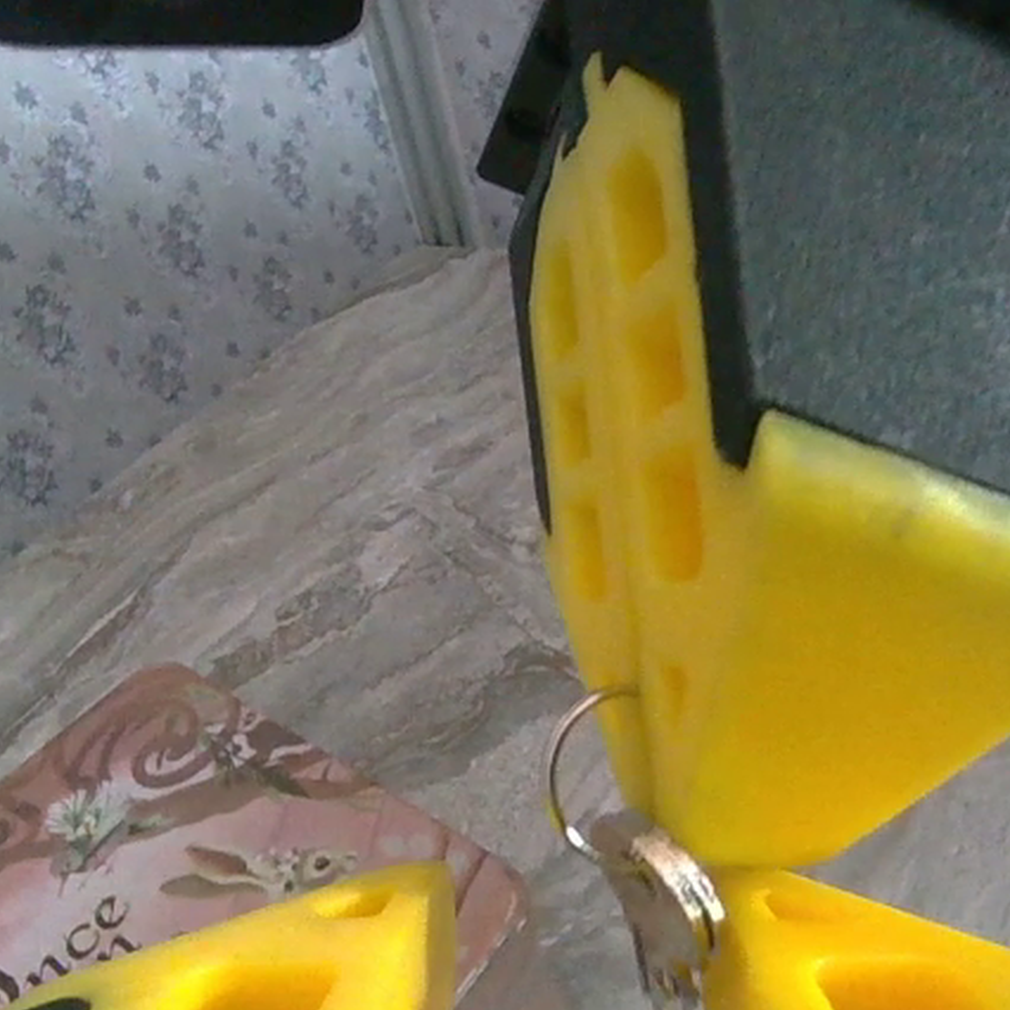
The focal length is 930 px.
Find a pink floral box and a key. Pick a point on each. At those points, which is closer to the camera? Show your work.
Pink floral box: pixel (174, 812), depth: about 27.7 cm
Key: pixel (674, 911), depth: about 7.7 cm
Compare the depths: 7.7 < 27.7
Closer to the camera: key
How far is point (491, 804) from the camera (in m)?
0.362
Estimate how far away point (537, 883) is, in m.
0.333
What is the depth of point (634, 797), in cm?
8.3
